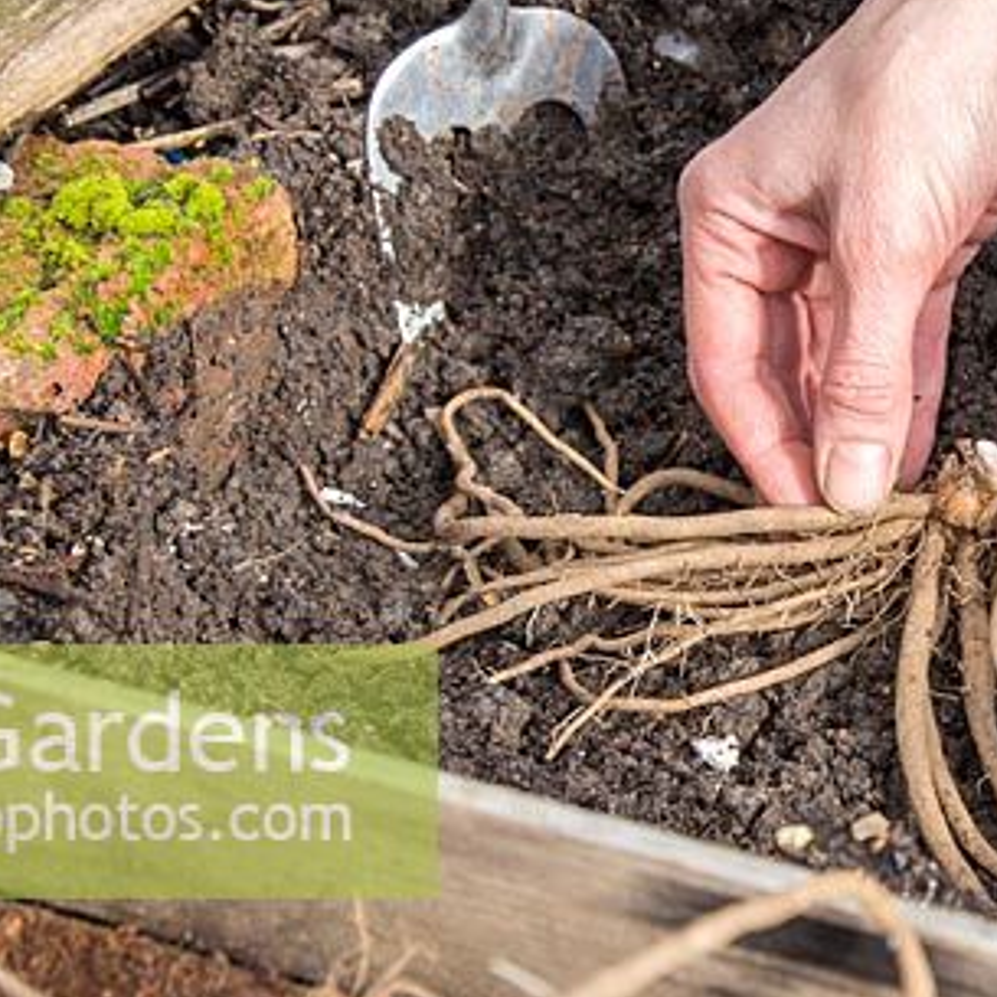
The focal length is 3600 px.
> Could you tell me how far apart the bare root plant near <822, 619> and the metal trowel head near <491, 60> really are? Use inches. Answer in a sentence.
As the crow flies, the bare root plant near <822, 619> to the metal trowel head near <491, 60> is 7.7 in.
> camera to the metal trowel head near <491, 60> distance pls
Use inches. Answer in a sentence.
The picture puts the metal trowel head near <491, 60> at a depth of 38.0 in.
